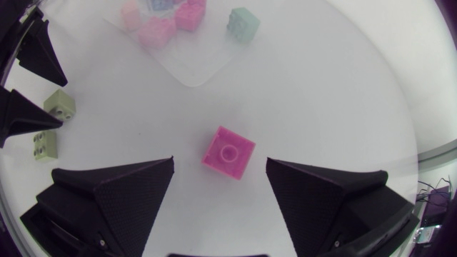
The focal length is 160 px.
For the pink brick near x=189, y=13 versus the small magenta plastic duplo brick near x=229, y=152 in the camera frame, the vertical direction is up.
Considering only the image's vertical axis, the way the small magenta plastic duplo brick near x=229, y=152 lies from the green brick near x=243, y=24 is down.
